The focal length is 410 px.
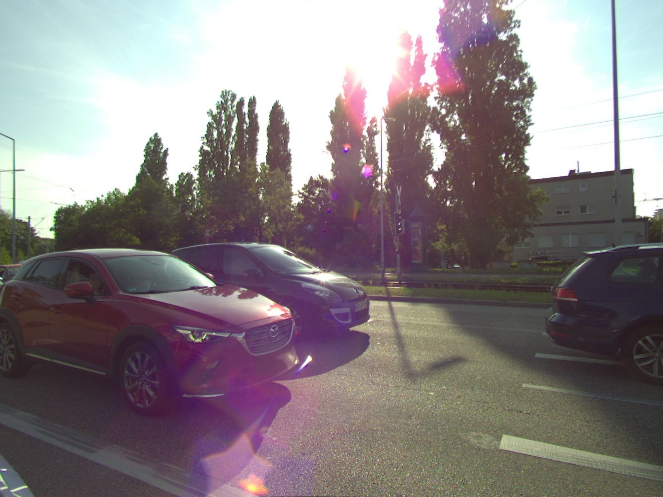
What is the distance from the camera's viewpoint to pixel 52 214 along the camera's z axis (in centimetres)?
7305

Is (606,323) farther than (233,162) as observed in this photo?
No

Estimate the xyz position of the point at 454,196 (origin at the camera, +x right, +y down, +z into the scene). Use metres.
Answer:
(10.94, -4.53, 37.43)

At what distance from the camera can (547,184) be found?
5876cm

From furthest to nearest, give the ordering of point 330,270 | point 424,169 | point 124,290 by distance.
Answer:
point 424,169 > point 330,270 > point 124,290

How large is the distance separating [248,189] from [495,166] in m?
24.4

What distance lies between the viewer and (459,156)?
37460 millimetres

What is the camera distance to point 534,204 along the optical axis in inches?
1481

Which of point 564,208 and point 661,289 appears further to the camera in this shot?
point 564,208

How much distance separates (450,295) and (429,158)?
31393 millimetres

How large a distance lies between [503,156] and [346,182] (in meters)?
17.5

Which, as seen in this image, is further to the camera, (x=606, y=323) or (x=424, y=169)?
(x=424, y=169)

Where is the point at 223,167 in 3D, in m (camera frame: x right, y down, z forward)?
(-19.65, -14.41, 74.62)

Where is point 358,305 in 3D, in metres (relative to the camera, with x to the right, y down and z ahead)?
(0.44, 0.90, 6.78)

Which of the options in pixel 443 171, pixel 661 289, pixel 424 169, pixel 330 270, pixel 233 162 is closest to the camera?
pixel 661 289

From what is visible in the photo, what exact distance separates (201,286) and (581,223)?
6140 centimetres

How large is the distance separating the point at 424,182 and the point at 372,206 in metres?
9.70

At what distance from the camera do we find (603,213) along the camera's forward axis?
55063mm

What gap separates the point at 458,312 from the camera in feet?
29.4

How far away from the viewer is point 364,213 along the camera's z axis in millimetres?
52809

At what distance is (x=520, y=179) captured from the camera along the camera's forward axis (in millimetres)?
35803

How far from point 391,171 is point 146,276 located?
42.9m

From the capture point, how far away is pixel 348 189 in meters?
50.3
